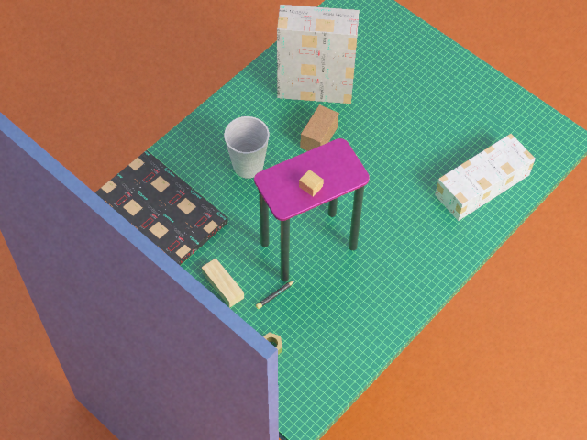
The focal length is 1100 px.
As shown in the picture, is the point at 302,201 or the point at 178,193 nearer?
the point at 302,201

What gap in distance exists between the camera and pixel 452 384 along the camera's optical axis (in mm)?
2838

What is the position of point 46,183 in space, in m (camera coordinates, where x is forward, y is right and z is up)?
(1.601, -0.359, 0.053)

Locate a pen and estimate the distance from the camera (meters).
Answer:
[274,294], 2.105 meters

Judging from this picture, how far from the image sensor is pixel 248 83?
2.368m

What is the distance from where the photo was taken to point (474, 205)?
2.193 metres

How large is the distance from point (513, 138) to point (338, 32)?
1.361 feet

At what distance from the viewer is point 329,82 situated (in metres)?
2.285

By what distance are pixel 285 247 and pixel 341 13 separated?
0.499m

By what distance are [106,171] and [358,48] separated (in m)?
1.027

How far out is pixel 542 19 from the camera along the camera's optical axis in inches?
135.93

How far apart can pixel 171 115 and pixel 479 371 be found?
1.166 m

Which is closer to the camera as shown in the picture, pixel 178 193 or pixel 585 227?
pixel 178 193

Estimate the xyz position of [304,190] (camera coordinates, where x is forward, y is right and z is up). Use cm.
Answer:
(193.8, 2.0, 5.2)

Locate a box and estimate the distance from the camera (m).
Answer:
(162,207), 2.186 m

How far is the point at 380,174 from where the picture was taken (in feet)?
7.398

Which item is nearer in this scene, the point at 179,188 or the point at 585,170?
the point at 179,188

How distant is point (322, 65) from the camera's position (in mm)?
2240

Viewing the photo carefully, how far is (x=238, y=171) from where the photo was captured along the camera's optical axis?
2232 mm
